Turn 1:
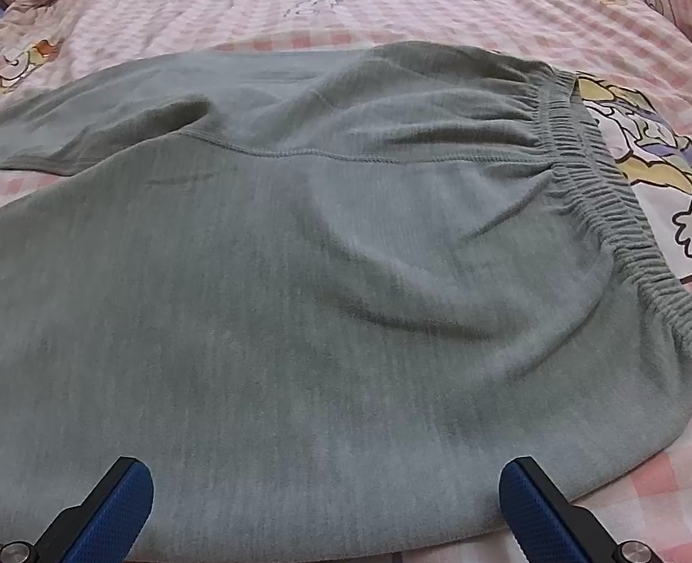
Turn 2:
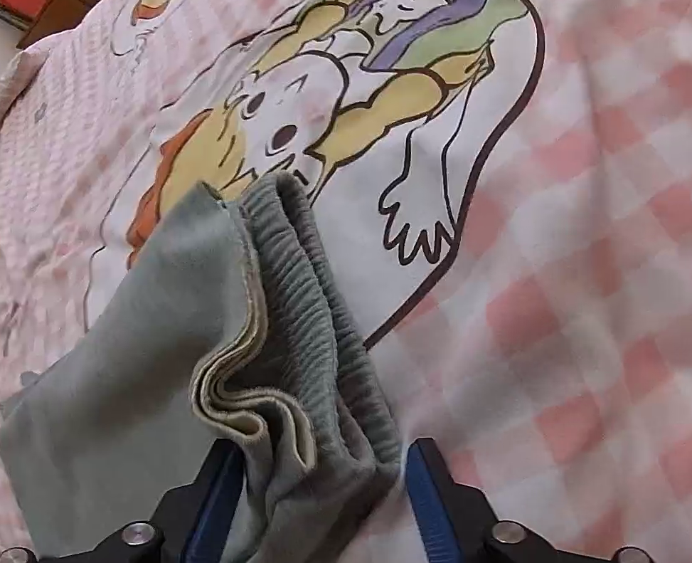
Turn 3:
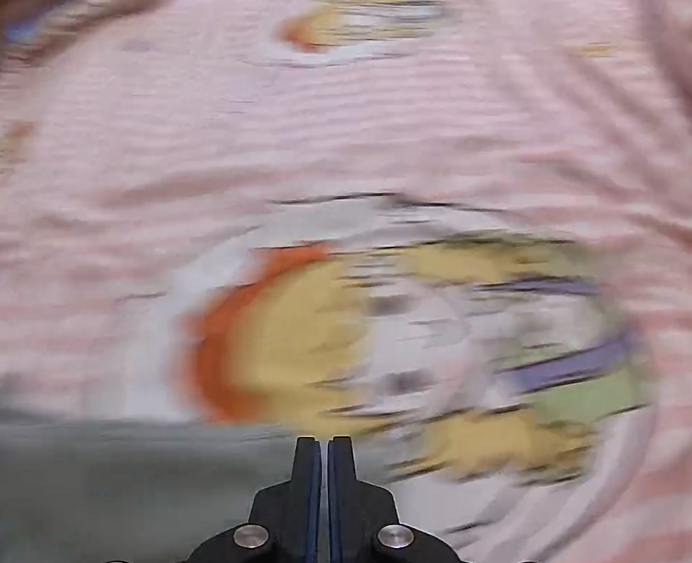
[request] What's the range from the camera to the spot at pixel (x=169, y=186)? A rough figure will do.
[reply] 38 cm
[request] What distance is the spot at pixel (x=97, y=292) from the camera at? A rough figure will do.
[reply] 30 cm
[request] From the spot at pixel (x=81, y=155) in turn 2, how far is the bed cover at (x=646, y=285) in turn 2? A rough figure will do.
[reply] 58 cm
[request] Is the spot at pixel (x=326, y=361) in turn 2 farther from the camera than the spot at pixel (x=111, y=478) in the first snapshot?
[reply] Yep
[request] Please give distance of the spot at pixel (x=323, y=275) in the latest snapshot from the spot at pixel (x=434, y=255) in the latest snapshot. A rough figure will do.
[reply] 7 cm
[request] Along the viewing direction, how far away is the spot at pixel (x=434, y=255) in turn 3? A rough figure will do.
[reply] 28 cm
